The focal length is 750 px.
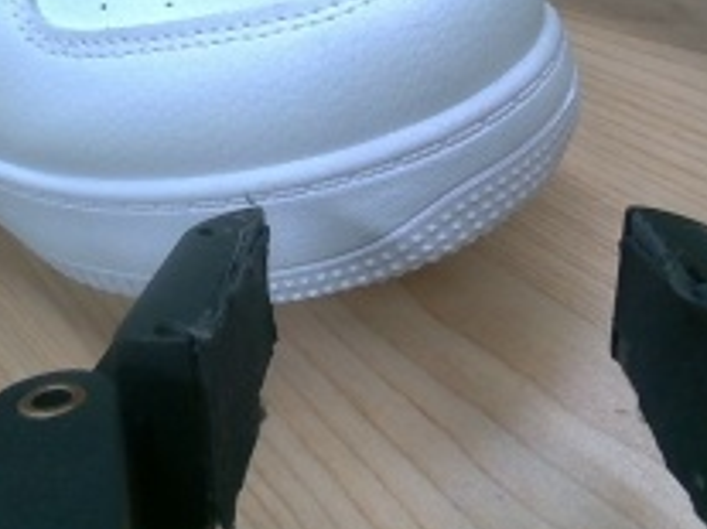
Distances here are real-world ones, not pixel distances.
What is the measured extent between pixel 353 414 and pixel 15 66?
0.101 m

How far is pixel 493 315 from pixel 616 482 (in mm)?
45

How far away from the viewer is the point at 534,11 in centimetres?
12.5

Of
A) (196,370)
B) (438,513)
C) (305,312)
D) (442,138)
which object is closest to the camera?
(196,370)

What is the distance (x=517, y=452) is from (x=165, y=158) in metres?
0.092

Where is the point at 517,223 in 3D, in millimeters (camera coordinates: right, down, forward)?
(41, -10, 183)

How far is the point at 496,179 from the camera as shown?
0.118m

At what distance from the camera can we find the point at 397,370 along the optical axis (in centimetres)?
17.3

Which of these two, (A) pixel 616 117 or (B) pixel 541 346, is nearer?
(B) pixel 541 346

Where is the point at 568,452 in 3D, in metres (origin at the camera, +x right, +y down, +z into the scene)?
(0.044, 0.038, 0.152)

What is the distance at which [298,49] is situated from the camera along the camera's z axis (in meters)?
0.126

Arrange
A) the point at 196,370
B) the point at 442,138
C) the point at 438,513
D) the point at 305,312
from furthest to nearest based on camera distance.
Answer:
1. the point at 305,312
2. the point at 438,513
3. the point at 442,138
4. the point at 196,370

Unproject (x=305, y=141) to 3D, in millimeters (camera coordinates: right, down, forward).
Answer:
(-7, -19, 116)

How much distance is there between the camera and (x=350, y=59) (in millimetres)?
126

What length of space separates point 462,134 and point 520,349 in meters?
0.068

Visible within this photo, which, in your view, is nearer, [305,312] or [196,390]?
[196,390]

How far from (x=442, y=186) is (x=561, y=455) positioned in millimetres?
68

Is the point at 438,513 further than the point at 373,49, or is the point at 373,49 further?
the point at 438,513

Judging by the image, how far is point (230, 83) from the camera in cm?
12.9

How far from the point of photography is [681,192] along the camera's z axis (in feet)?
0.570

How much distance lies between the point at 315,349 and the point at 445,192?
0.243 ft

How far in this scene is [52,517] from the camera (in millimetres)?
56

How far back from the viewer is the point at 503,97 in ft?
0.382
